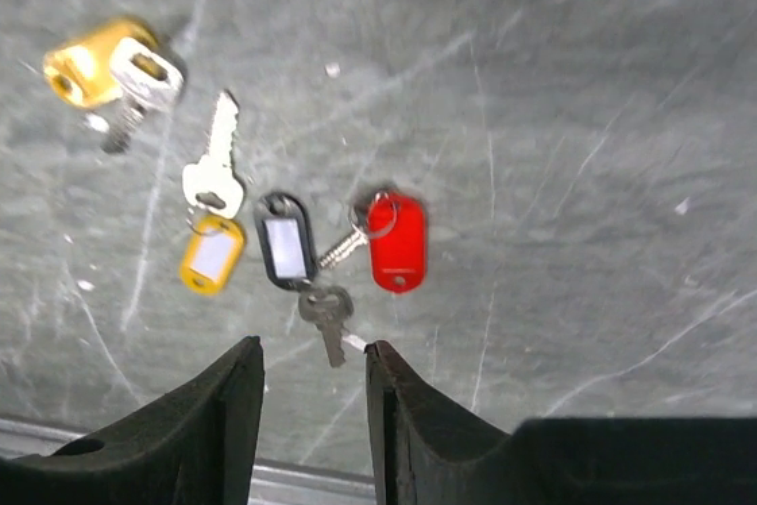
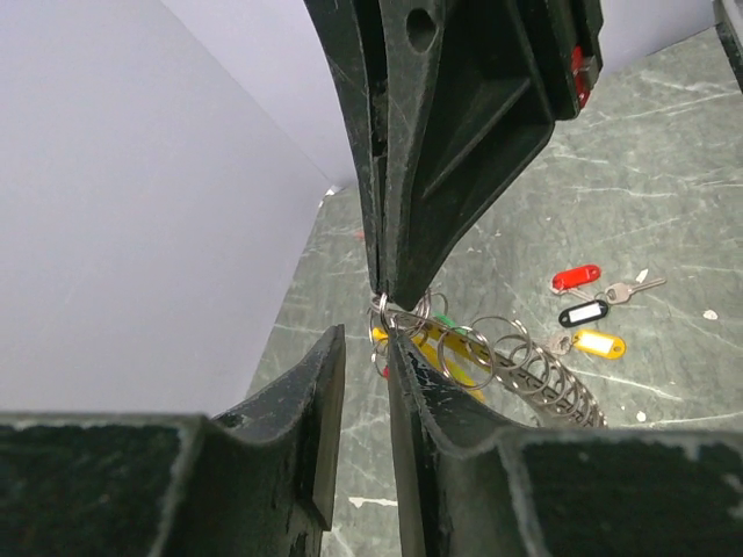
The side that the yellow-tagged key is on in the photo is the right.
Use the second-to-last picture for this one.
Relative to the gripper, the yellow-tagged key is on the left.
